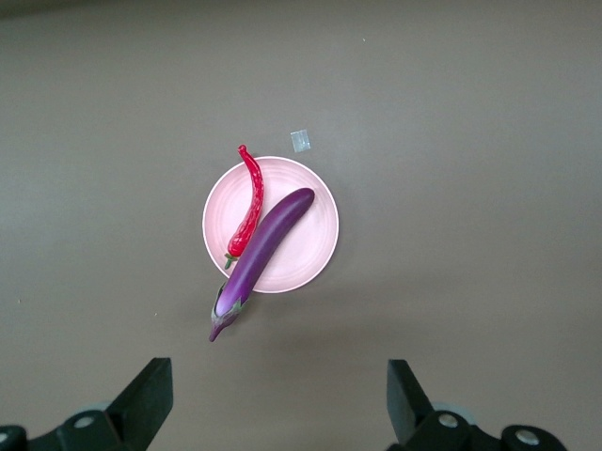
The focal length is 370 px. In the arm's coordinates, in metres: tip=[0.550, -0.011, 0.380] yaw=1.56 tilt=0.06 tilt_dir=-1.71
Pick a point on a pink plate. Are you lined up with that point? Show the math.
Pink plate: pixel (302, 256)
Spot straight below the gripper: (312, 251)
Offset right in the picture ≈ -0.015 m
Offset up in the picture ≈ -0.007 m
Picture right, in the arm's axes = (cos(yaw), sin(yaw)) = (cos(1.56), sin(1.56)) = (0.011, 1.000)
Picture up, in the arm's axes = (-sin(yaw), cos(yaw)) = (-1.000, 0.011)
Move = offset right × picture right + offset up × picture up = -0.015 × (0.011, 1.000) + (-0.007) × (-1.000, 0.011) = (0.007, -0.015) m
New position = tip + move = (0.550, -0.011) + (0.007, -0.015) = (0.557, -0.026) m
Length of the move = √(0.007² + (-0.015)²) = 0.017 m
Lined up (within 0.02 m)? 0.017 < 0.02, so yes
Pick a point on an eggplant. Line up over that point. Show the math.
Eggplant: pixel (289, 210)
Spot straight below the gripper: (312, 251)
Offset right in the picture ≈ -0.031 m
Offset up in the picture ≈ 0.060 m
Picture right, in the arm's axes = (cos(yaw), sin(yaw)) = (cos(1.56), sin(1.56)) = (0.011, 1.000)
Picture up, in the arm's axes = (-sin(yaw), cos(yaw)) = (-1.000, 0.011)
Move = offset right × picture right + offset up × picture up = -0.031 × (0.011, 1.000) + 0.060 × (-1.000, 0.011) = (-0.060, -0.030) m
New position = tip + move = (0.550, -0.011) + (-0.060, -0.030) = (0.490, -0.041) m
Length of the move = √((-0.060)² + (-0.030)²) = 0.067 m
Lined up before the move (within 0.02 m)? 0.067 ≥ 0.02, so no
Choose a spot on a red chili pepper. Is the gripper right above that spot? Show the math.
Red chili pepper: pixel (237, 244)
Spot straight below the gripper: (312, 251)
Offset right in the picture ≈ -0.108 m
Offset up in the picture ≈ 0.012 m
Picture right, in the arm's axes = (cos(yaw), sin(yaw)) = (cos(1.56), sin(1.56)) = (0.011, 1.000)
Picture up, in the arm's axes = (-sin(yaw), cos(yaw)) = (-1.000, 0.011)
Move = offset right × picture right + offset up × picture up = -0.108 × (0.011, 1.000) + 0.012 × (-1.000, 0.011) = (-0.013, -0.108) m
New position = tip + move = (0.550, -0.011) + (-0.013, -0.108) = (0.537, -0.119) m
Length of the move = √((-0.013)² + (-0.108)²) = 0.109 m
Lined up (within 0.02 m)? 0.109 ≥ 0.02, so no
